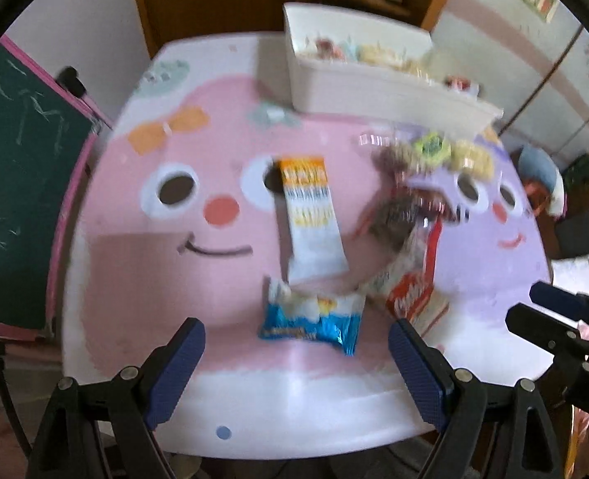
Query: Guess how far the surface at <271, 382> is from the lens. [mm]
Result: 187
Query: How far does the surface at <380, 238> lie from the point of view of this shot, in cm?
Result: 24.9
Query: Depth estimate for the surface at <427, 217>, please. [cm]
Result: 24.5
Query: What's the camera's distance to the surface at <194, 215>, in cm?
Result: 23.8
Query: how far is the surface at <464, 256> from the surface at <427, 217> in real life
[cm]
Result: 7.7
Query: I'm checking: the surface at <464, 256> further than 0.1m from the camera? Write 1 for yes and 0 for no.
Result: 1
